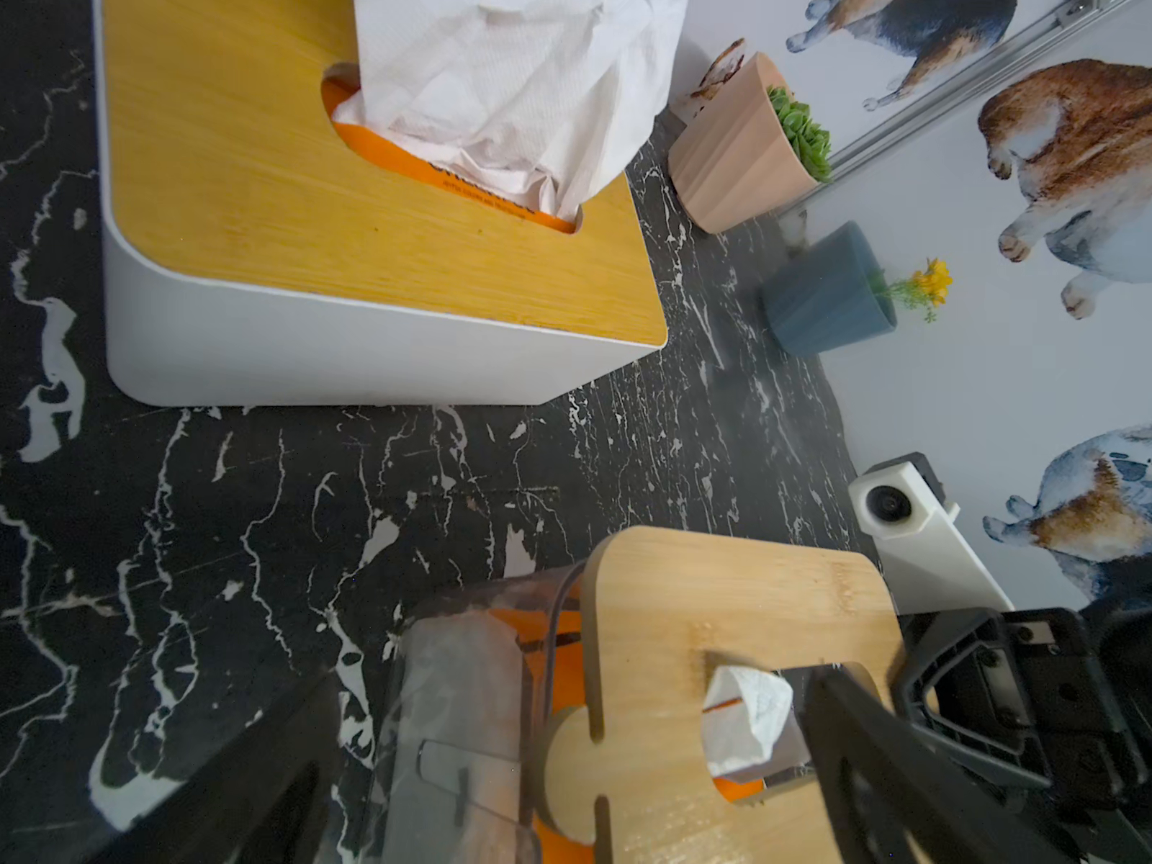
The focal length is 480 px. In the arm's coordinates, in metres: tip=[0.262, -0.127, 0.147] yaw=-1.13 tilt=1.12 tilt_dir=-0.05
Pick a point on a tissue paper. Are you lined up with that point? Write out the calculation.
Tissue paper: at (515, 91)
Spot straight below the gripper: (328, 681)
Offset right in the image ~ -0.017 m (as if seen from straight overhead; perspective puts the point's pixel right of the landing spot)
Offset up in the image ~ 0.178 m
Image right, in the arm's axes = (cos(yaw), sin(yaw)) = (cos(-1.13), sin(-1.13)) = (0.427, -0.904)
Image up, in the arm's axes = (-sin(yaw), cos(yaw)) = (0.904, 0.427)
Move = offset right * image right + offset up * image up = -0.017 * (0.427, -0.904) + 0.178 * (0.904, 0.427) = (0.154, 0.091) m
New position = tip + move = (0.262, -0.127) + (0.154, 0.091) = (0.416, -0.036) m
Length of the move = sqrt(0.154**2 + 0.091**2) = 0.179 m
Lined up (within 0.02 m)? 0.179 >= 0.02, so no
